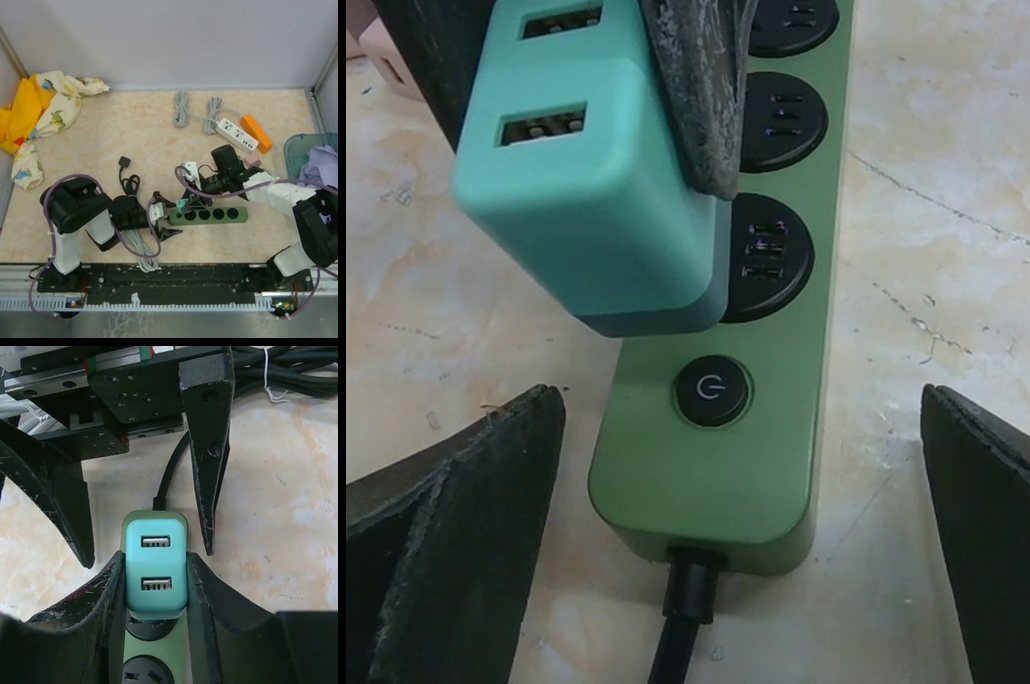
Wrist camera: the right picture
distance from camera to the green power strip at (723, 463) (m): 0.13
